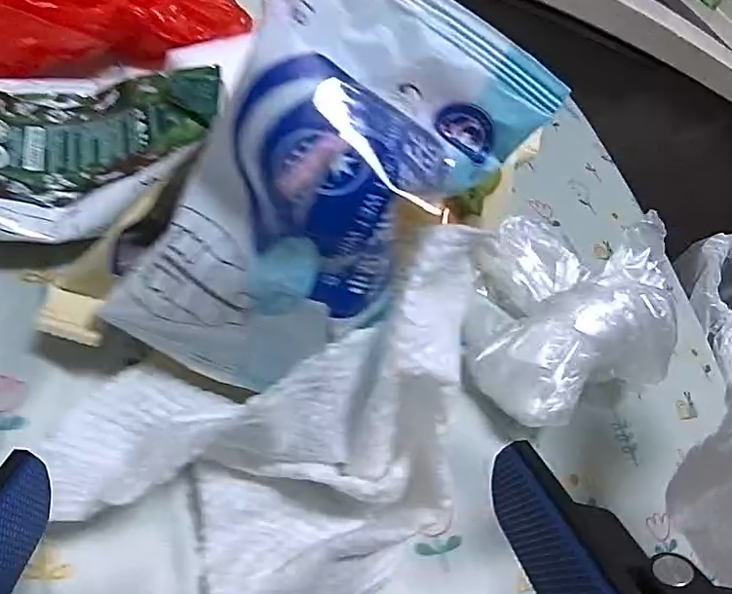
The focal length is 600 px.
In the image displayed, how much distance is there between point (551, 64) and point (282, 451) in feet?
1.869

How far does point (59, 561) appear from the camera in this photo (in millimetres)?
132

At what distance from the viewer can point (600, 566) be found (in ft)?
0.254

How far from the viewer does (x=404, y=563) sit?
17.0 centimetres

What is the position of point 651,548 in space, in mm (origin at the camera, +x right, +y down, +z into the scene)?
(118, 99, 207)

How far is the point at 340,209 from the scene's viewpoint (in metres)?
0.131

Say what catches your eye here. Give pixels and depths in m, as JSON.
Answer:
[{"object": "green carton", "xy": [60, 134], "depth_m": 0.194}, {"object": "blue-white snack bag", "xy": [351, 134], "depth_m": 0.128}, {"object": "red plastic bag", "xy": [79, 0], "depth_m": 0.201}]

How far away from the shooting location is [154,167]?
0.598 feet

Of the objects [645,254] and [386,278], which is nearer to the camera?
[386,278]

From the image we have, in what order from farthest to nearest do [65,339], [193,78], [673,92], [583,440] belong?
[673,92] > [583,440] > [193,78] > [65,339]

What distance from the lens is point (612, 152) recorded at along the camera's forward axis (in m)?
0.712

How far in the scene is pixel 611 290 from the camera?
0.217 meters

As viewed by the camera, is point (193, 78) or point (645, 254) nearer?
point (193, 78)

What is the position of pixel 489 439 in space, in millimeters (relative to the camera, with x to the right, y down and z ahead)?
(46, 51, 211)

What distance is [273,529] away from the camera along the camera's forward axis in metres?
0.162

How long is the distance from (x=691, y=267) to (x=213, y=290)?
1.136ft

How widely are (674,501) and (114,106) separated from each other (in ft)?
0.799

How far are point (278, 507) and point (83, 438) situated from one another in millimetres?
59
